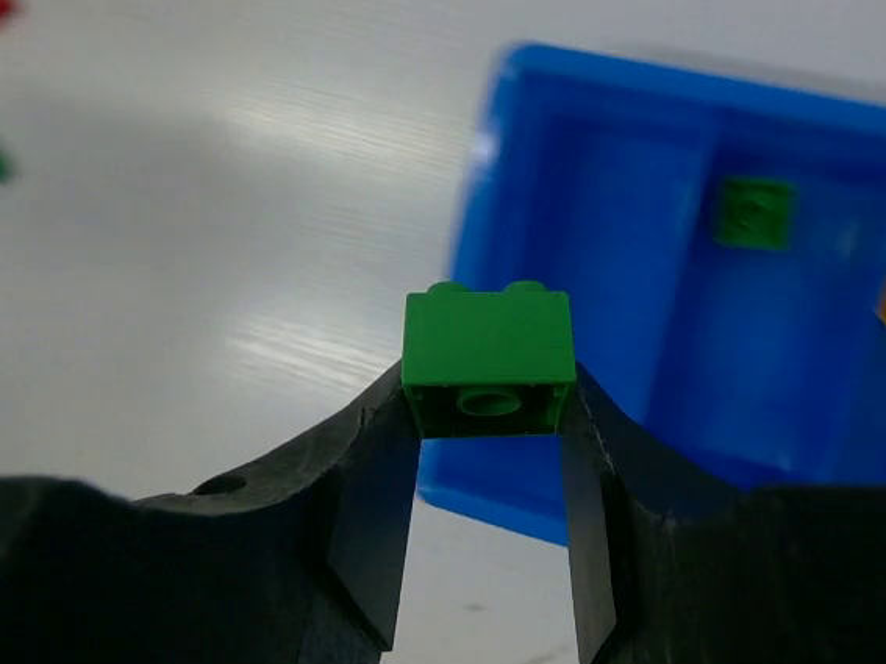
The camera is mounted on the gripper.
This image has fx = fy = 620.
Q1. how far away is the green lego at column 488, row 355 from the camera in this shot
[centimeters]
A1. That's 12.7 cm.

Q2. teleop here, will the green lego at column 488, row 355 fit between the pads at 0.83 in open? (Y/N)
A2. N

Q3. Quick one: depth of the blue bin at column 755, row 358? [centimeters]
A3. Its depth is about 31.6 cm.

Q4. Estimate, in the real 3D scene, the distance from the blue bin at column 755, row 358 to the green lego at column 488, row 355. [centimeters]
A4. Roughly 23.1 cm.

